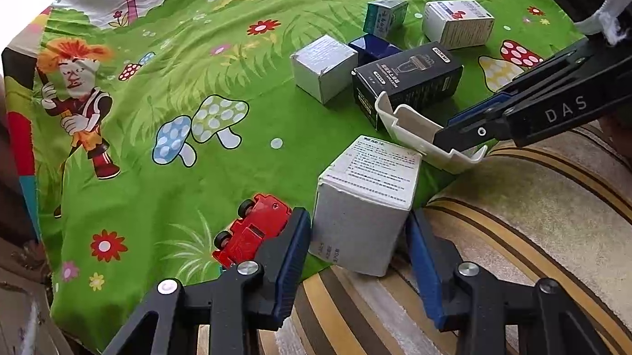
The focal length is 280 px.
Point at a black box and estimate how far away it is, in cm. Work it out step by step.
Location: (423, 75)
Opposite edges: (395, 54), (420, 108)
Span in pixels = √((420 − 395)² + (108 − 54)²) = 60 px
Actual span ≈ 4.8 cm
Distance = focal length × actual span / span in pixels = 280 × 4.8 / 60 = 22.4 cm
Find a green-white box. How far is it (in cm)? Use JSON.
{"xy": [385, 14], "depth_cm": 24.3}
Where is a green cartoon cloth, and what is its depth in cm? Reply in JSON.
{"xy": [159, 106], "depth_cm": 24.2}
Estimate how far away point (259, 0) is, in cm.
35.0
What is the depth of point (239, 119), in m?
0.232
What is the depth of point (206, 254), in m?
0.166
